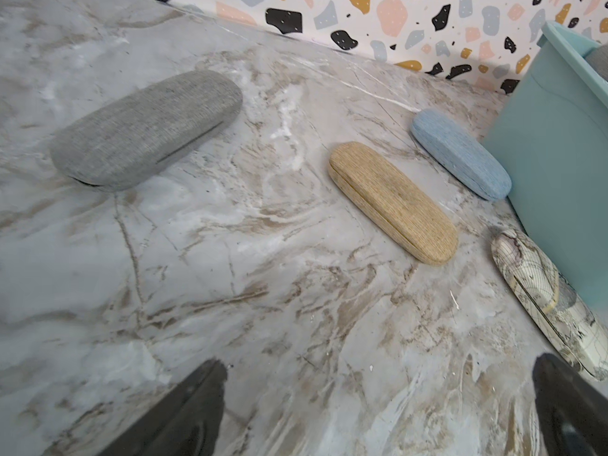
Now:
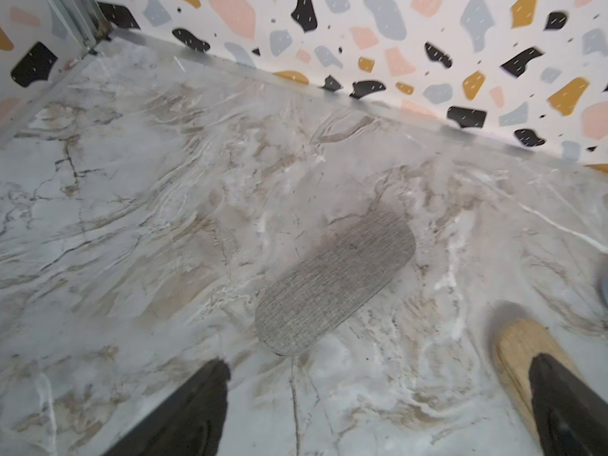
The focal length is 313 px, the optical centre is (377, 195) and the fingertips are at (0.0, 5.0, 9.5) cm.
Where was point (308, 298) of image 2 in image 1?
[119, 127]
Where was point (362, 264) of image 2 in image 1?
[183, 103]
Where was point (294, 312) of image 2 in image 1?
[102, 138]
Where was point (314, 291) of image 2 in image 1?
[127, 121]
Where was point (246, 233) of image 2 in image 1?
[26, 100]
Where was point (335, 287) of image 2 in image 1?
[152, 118]
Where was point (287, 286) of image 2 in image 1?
[89, 120]
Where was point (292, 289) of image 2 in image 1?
[97, 121]
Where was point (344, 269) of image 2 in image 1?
[162, 106]
